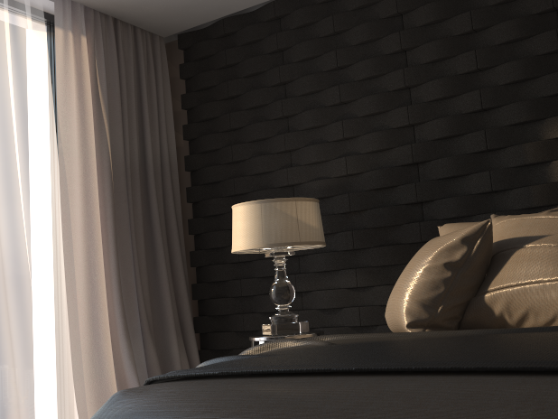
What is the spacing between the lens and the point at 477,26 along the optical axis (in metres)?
3.81

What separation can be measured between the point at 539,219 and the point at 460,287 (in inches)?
14.4

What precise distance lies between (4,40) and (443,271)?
8.32 ft

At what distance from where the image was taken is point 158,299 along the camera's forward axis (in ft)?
15.4

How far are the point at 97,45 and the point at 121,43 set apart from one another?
21cm

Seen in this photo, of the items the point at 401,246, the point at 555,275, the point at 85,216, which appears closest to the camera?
the point at 555,275

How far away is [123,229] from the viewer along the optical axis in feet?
14.8

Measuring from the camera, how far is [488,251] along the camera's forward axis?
2711 millimetres

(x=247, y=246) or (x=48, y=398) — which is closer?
(x=247, y=246)

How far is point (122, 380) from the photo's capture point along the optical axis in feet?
14.3

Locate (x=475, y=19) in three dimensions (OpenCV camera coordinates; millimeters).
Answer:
(960, -928, 3812)

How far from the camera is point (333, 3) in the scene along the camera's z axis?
4383 millimetres

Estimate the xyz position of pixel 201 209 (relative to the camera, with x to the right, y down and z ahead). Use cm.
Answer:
(-47, 0, 491)

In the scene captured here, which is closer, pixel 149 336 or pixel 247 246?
pixel 247 246

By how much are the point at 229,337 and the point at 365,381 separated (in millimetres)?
2938

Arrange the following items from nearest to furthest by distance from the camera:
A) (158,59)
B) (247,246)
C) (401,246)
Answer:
1. (247,246)
2. (401,246)
3. (158,59)

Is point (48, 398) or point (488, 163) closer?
point (488, 163)

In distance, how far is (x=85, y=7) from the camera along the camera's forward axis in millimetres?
4561

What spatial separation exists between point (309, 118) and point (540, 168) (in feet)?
4.37

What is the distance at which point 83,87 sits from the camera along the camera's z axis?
14.4 ft

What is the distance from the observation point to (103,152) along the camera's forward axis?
4437mm

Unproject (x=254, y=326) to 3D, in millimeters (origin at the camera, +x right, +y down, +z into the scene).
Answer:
(-142, 668, 4614)

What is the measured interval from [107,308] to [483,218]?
206cm
